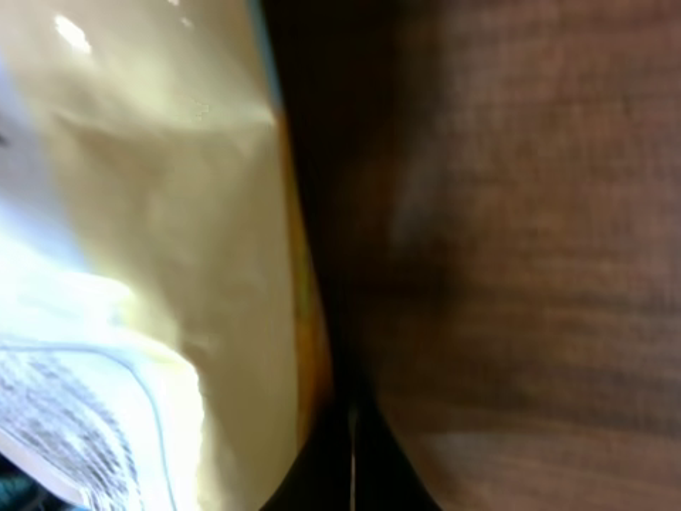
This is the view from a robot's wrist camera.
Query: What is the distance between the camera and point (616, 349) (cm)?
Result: 6.4cm
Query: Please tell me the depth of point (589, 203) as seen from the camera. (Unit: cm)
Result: 5.4cm
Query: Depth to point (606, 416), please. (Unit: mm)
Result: 72mm
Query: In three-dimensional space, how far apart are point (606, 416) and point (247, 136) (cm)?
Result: 7.0cm
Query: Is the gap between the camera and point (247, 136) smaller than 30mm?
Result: no
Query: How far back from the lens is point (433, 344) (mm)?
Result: 77mm
